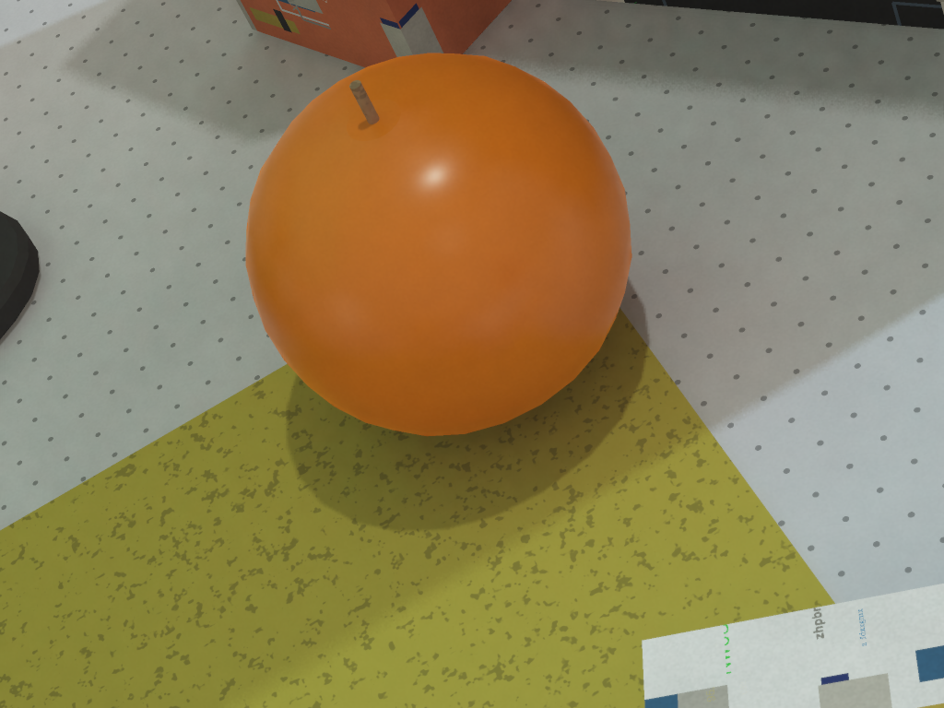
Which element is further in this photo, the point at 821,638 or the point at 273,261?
the point at 273,261

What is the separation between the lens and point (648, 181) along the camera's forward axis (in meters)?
0.543

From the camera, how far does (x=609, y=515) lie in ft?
1.577

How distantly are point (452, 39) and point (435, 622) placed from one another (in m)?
0.178

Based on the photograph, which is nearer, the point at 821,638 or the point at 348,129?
the point at 821,638

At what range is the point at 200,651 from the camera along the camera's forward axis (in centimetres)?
49.6

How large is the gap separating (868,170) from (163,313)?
17.8 centimetres

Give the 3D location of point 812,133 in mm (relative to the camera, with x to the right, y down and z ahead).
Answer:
(79, -52, 535)

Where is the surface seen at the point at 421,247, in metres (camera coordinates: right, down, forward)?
(-0.010, -0.021, 0.454)

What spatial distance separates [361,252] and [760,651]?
11.3 cm

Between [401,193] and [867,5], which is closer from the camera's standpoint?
[401,193]

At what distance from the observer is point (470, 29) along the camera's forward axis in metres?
0.596

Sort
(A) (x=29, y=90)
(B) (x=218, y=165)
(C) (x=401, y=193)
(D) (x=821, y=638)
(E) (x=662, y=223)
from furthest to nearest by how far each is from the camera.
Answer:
(A) (x=29, y=90) → (B) (x=218, y=165) → (E) (x=662, y=223) → (C) (x=401, y=193) → (D) (x=821, y=638)

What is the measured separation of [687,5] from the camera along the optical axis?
57.7cm

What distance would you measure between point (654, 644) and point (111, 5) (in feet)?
1.048

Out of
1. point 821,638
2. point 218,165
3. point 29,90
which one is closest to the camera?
point 821,638

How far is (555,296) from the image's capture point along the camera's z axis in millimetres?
463

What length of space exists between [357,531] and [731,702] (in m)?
0.118

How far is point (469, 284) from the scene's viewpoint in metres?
0.456

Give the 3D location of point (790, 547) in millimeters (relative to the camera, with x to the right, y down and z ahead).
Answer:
(64, 39, 460)

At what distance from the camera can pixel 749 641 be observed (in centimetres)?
41.9

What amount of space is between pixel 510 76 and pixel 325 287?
2.39 inches

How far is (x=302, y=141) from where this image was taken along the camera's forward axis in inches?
18.71
